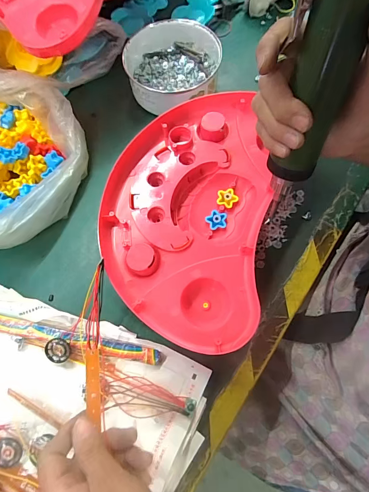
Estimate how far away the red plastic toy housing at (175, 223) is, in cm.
37.8
